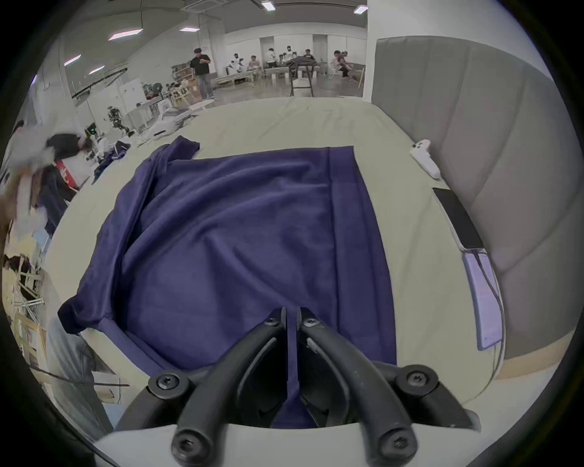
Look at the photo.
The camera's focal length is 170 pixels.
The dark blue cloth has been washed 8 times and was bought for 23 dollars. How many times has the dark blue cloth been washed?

8 times

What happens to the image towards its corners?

They darken to black.

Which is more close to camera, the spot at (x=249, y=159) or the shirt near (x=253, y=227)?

the shirt near (x=253, y=227)

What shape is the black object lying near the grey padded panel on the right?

It is a flat, elongated rectangle.

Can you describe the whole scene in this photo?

A dark blue-purple piece of fabric is spread out on a pale table, with a dark gripper reaching in from the bottom edge. A grey padded panel stands along the right side, near a black phone-like object and a cable. Behind the table is a large bright room where several people are sitting or standing.

